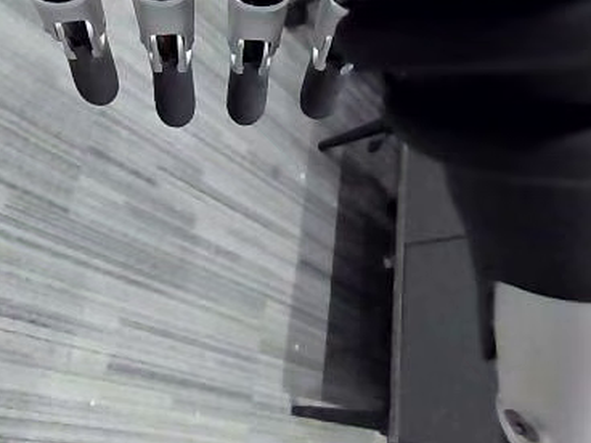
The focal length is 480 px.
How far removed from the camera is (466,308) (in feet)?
2.93

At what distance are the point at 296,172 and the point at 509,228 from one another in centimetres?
107.1

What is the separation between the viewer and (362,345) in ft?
3.98

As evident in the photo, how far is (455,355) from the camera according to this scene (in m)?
0.87

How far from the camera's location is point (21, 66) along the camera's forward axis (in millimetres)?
669

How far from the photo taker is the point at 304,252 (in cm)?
110.0

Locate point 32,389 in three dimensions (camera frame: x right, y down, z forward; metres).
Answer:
(-0.337, 0.214, 0.619)

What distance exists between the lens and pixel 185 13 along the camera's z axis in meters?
0.14

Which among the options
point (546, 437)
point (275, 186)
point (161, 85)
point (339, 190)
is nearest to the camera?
point (546, 437)

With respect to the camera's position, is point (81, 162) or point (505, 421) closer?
point (505, 421)

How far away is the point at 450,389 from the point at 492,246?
86.7cm

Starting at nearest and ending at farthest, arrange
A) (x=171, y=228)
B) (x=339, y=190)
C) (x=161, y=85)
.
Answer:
(x=161, y=85) → (x=171, y=228) → (x=339, y=190)

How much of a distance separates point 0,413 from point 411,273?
0.72m

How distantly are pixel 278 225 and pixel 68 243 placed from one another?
463mm

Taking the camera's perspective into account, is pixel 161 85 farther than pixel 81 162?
No

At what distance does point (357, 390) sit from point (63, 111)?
0.88 m

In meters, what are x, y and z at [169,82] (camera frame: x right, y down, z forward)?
(-0.044, -0.049, 0.164)

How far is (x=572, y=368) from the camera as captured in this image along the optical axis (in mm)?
76

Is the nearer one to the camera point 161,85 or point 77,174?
point 161,85

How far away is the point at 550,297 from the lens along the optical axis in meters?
0.07

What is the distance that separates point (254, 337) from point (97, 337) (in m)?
0.32

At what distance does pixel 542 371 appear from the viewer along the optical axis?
7.9 centimetres

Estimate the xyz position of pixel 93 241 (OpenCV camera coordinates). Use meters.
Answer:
(-0.303, 0.029, 0.714)
